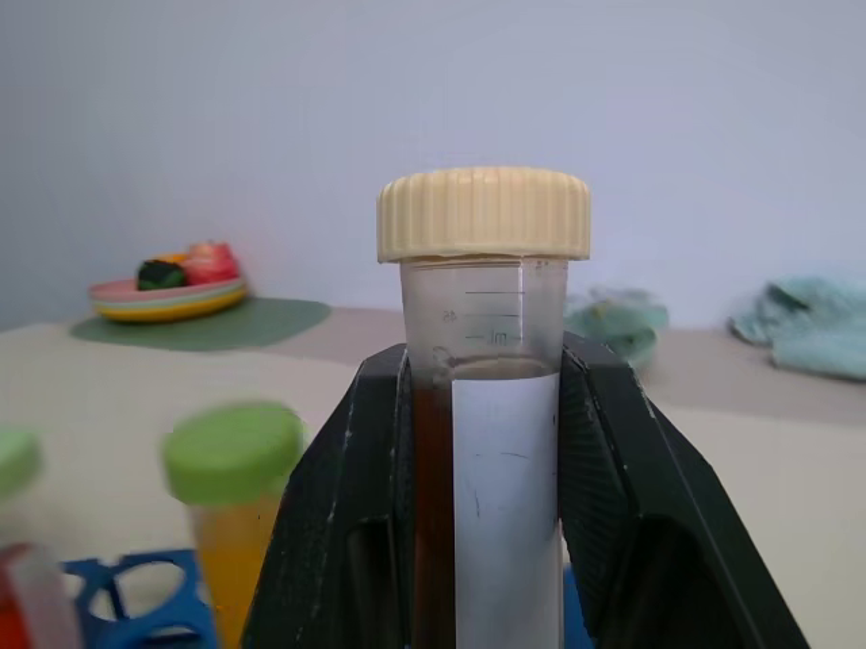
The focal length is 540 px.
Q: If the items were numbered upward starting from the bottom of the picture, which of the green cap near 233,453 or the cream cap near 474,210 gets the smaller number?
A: the green cap
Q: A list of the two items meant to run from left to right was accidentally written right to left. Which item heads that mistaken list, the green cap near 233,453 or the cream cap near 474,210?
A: the cream cap
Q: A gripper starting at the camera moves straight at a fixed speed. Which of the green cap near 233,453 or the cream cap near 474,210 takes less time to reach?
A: the cream cap
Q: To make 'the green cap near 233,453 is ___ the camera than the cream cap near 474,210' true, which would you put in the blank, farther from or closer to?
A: farther from
